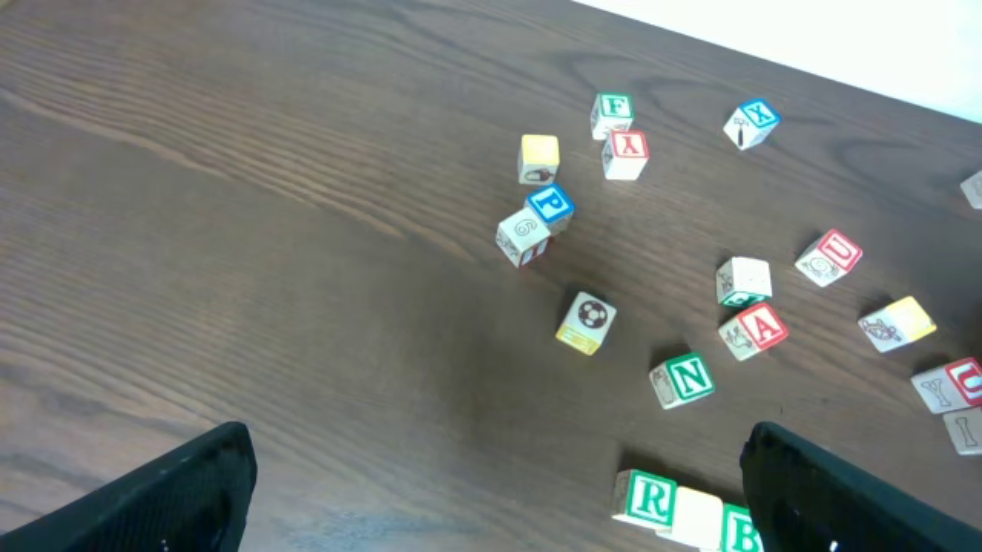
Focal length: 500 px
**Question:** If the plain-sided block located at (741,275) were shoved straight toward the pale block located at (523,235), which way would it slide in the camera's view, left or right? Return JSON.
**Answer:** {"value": "left"}

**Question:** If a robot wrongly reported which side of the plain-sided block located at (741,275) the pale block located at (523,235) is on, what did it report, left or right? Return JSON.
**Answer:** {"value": "right"}

